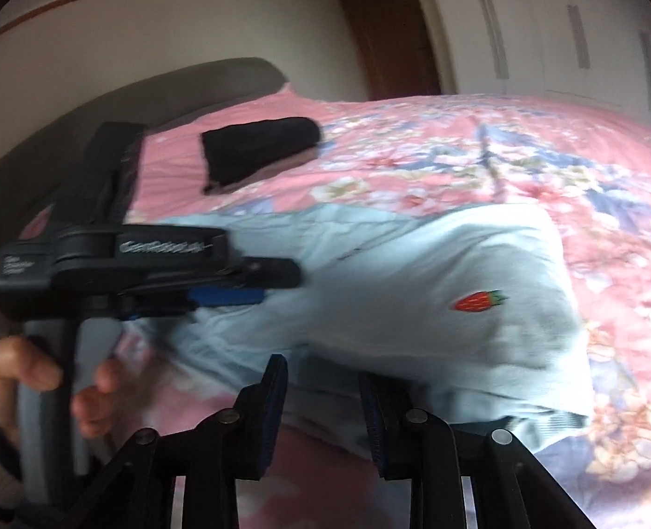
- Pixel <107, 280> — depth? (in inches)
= 3.8
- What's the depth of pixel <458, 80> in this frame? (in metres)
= 1.792
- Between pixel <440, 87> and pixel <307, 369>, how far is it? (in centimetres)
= 354.0
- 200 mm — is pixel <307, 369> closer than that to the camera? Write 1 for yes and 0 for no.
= 1
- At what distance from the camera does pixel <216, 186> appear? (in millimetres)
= 561
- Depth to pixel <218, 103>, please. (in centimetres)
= 113.0
